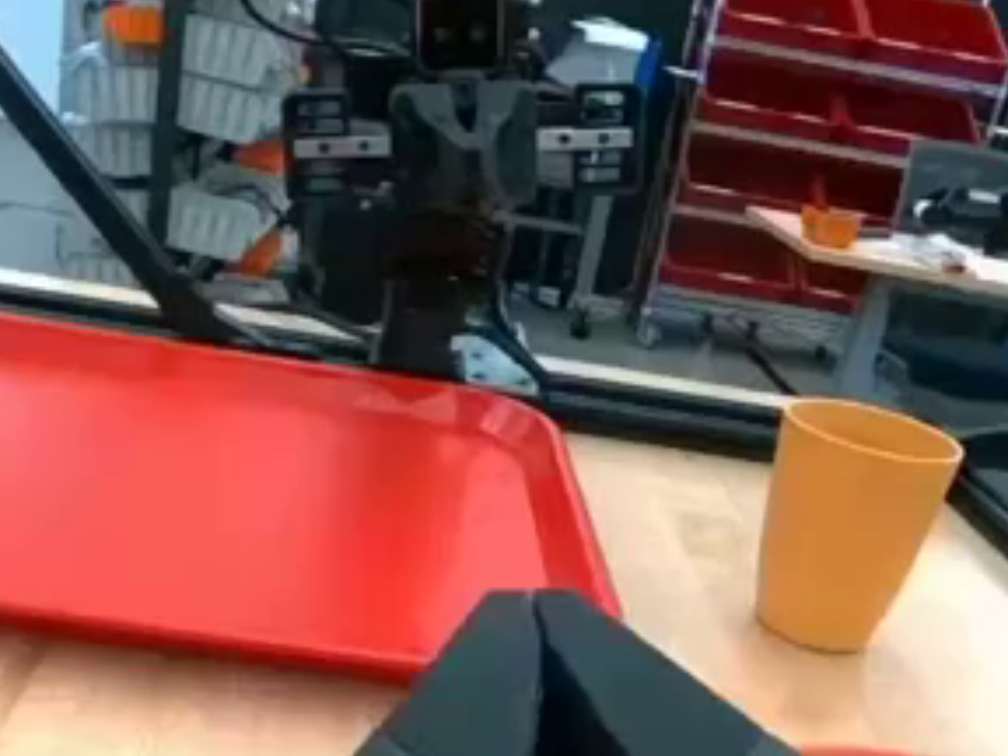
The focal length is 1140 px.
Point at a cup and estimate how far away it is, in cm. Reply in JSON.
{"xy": [866, 463], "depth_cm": 47.6}
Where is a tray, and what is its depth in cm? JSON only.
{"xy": [78, 481], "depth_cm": 54.7}
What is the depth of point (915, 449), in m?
0.52
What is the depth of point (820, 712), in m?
0.47
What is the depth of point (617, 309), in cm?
374.9
